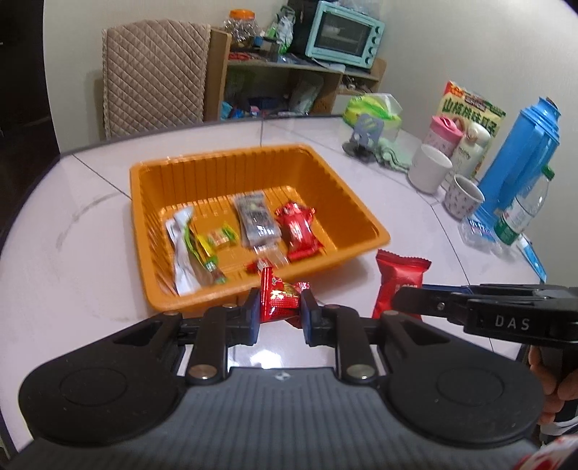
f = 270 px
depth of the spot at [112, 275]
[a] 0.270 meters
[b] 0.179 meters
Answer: [a]
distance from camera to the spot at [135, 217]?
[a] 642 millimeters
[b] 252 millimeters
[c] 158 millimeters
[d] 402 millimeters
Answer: [b]
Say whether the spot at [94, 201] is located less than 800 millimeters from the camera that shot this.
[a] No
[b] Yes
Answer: [b]
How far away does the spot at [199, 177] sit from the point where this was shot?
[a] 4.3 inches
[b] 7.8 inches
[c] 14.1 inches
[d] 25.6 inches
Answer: [c]
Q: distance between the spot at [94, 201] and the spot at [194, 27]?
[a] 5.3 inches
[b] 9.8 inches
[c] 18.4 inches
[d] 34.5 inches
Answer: [d]
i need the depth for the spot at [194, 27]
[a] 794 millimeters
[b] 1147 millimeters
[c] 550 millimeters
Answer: [a]
